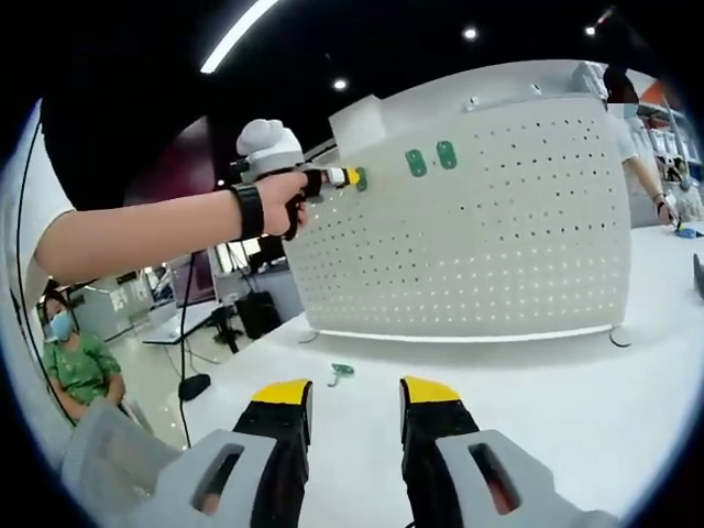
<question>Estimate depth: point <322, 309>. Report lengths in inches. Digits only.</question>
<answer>21.9</answer>
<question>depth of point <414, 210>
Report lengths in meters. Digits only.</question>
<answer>0.354</answer>
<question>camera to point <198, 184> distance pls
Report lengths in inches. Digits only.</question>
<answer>22.4</answer>
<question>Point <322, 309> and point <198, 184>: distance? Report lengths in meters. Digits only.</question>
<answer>0.552</answer>
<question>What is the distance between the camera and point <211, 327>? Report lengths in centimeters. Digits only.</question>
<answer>337.9</answer>
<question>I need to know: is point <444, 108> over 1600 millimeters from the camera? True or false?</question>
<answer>True.</answer>
